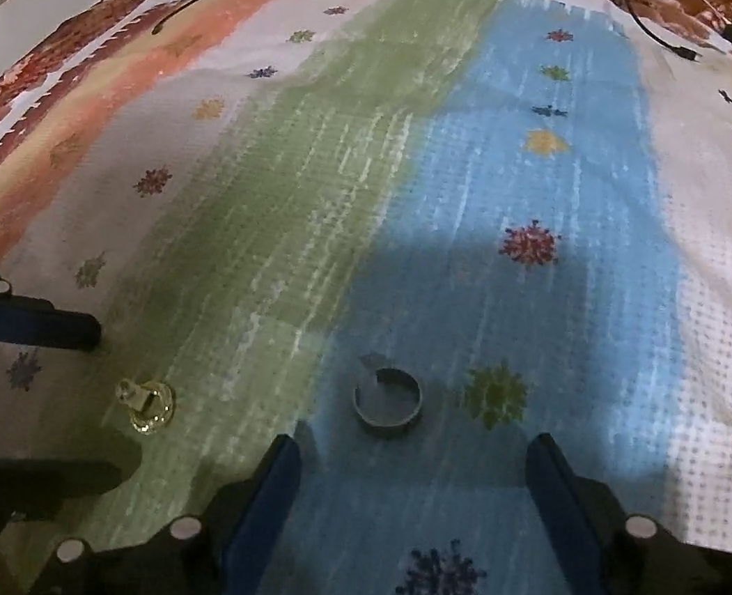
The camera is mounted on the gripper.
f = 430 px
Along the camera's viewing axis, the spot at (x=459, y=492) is 4 in out.
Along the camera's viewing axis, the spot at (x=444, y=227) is 6 in out.
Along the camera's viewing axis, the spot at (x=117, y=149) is 9 in out.
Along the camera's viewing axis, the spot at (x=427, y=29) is 11 in out.
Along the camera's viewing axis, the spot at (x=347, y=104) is 9 in out.
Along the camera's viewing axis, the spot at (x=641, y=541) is 2 in out.
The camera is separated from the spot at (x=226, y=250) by 7 in.
